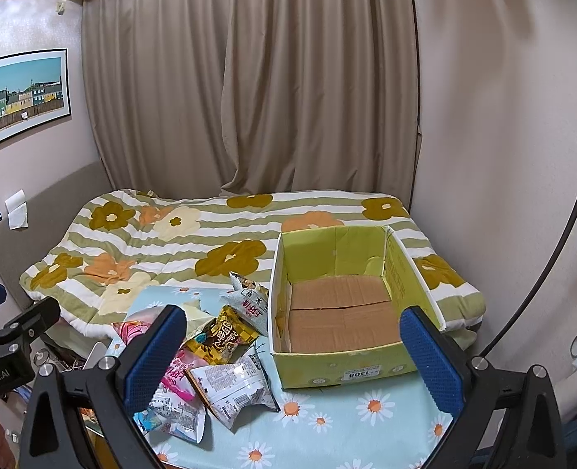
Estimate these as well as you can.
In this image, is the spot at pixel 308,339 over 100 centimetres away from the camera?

no

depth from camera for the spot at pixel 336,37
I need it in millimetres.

Depth: 1069 millimetres.

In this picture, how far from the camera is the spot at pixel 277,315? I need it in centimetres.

40.2 centimetres.

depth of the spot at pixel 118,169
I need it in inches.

The spot at pixel 118,169 sits about 60.3 inches away.

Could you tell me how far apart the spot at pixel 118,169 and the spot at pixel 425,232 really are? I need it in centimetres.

Just about 211.2 centimetres.

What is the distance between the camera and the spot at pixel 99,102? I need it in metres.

The spot at pixel 99,102 sits about 1.229 metres away.

